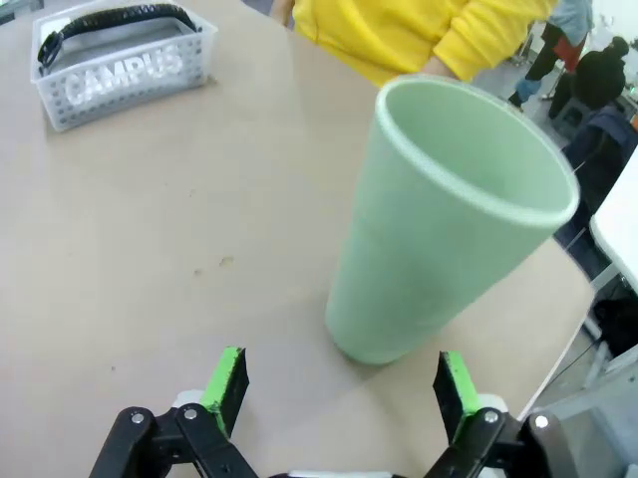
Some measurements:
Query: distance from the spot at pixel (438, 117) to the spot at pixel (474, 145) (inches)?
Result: approximately 0.9in
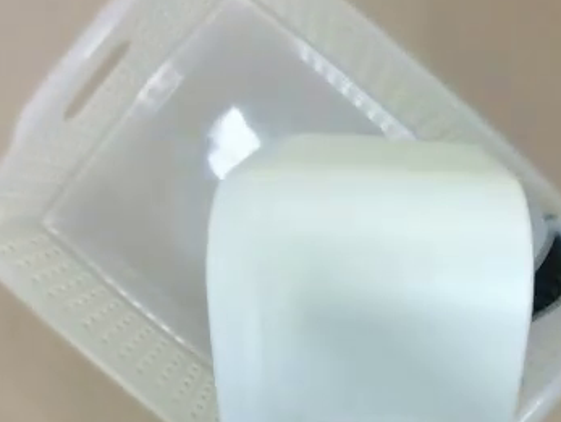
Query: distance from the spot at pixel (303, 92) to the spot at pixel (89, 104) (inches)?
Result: approximately 4.8in
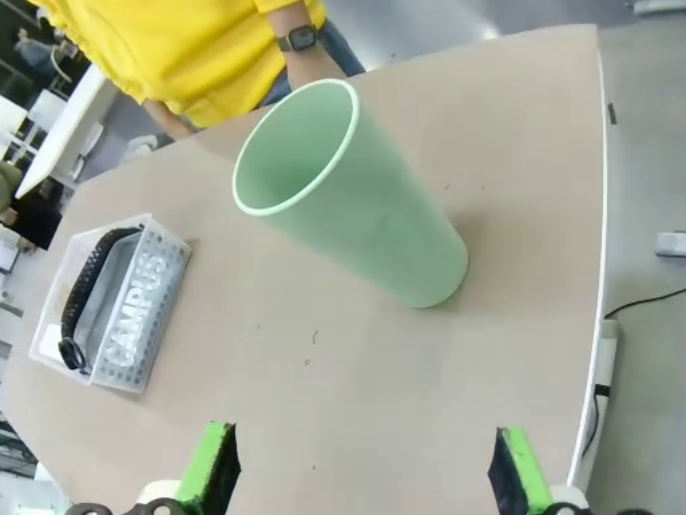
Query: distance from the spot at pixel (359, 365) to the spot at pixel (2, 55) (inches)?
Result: approximately 274.9in
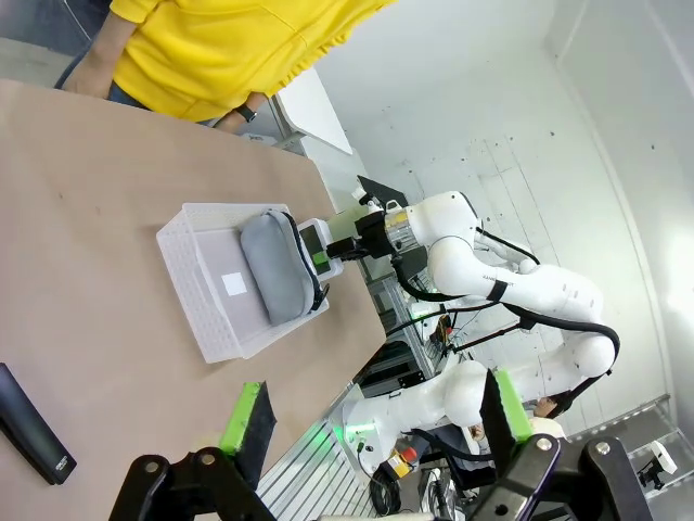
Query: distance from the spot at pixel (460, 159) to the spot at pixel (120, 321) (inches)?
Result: approximately 115.3in
